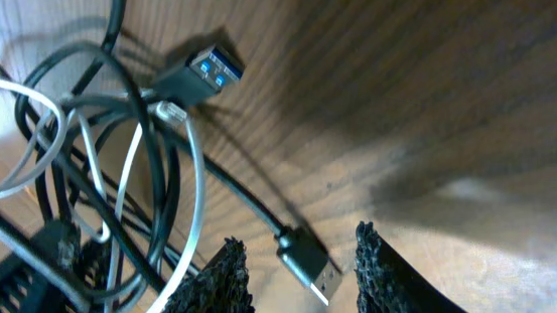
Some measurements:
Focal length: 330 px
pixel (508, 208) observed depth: 7.1 centimetres
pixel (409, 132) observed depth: 7.6 centimetres
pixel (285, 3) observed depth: 7.7 centimetres
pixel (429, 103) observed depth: 6.9 centimetres
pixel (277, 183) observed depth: 12.3 centimetres
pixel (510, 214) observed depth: 7.2 centimetres
